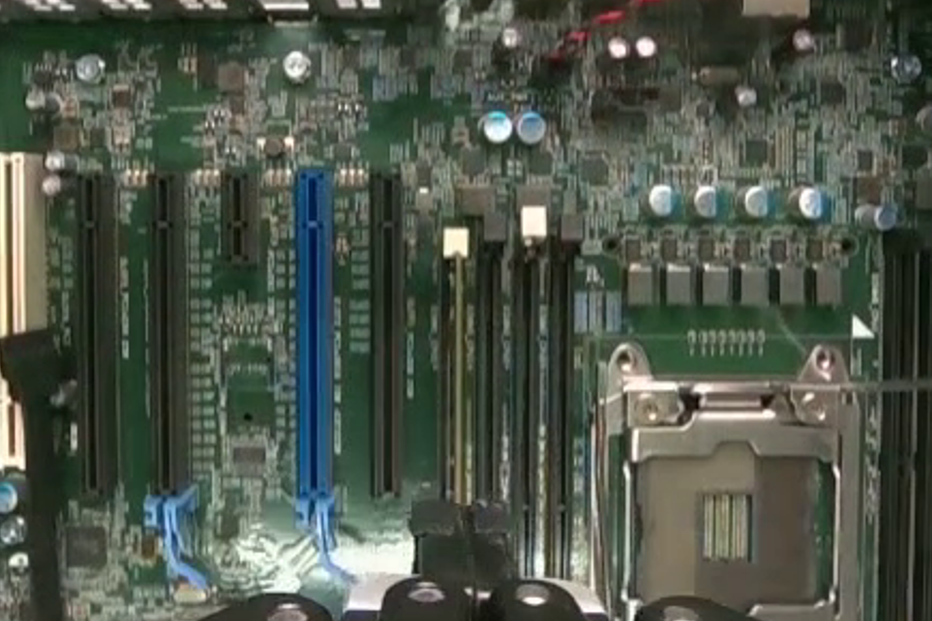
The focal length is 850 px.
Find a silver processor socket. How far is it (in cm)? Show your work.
Pixel: (723, 508)
Edges: (597, 493), (859, 499)
Span in pixels = √((859 - 597)² + (499 - 493)²) = 262 px
Real span ≈ 7.6 cm
Depth = focal length × real span / span in pixels = 850 × 7.6 / 262 = 24.7 cm
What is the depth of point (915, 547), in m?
0.240
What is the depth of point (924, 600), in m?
0.240
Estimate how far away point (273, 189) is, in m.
0.242
